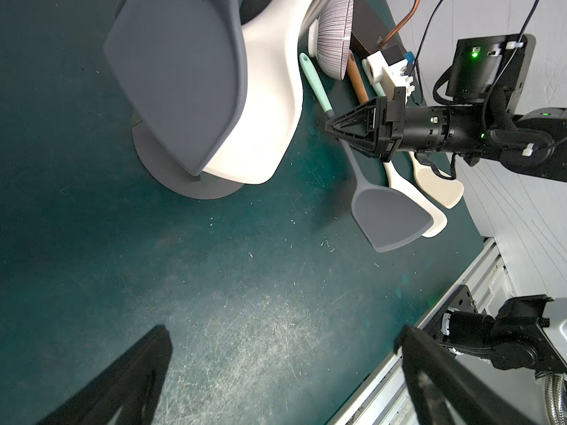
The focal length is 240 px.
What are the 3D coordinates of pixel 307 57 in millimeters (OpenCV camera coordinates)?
(36, -222, 356)

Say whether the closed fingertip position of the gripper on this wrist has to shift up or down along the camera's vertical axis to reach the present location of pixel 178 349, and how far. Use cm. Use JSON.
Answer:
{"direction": "down", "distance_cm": 7.2}

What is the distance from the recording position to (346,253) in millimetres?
347

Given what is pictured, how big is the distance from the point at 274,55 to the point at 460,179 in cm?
64.0

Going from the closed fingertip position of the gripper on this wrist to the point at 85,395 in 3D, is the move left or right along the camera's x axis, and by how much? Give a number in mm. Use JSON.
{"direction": "left", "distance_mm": 52}

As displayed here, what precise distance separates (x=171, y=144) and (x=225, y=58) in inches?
2.54

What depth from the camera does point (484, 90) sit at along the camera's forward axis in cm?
26.8

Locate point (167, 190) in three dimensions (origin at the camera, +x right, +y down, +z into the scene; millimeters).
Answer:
(-119, -22, 246)

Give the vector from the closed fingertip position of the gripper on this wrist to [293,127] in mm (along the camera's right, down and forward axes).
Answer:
(6, -106, 75)

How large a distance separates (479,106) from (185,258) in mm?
375

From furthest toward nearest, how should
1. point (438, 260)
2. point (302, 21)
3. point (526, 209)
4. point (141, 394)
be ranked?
point (526, 209) > point (438, 260) > point (302, 21) > point (141, 394)

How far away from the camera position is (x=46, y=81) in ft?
0.699

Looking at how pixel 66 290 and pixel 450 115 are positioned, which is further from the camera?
pixel 450 115

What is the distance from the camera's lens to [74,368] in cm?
19.1

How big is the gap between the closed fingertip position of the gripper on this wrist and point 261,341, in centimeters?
19.1

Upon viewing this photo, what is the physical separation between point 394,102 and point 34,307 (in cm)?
39.1

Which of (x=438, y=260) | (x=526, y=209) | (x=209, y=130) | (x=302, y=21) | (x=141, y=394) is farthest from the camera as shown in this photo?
(x=526, y=209)

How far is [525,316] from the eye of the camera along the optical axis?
32.0 centimetres

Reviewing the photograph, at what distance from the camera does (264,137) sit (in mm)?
170

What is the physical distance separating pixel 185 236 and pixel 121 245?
0.178ft

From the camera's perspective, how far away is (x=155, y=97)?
145 millimetres

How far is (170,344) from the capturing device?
9.8cm

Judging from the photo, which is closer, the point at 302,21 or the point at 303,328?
the point at 302,21

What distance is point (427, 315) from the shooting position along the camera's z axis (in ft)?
1.340

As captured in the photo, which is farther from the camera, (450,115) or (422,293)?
(422,293)

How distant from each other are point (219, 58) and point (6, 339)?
23.9 centimetres

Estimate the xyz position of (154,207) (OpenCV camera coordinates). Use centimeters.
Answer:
(-12.8, -0.6, 23.8)
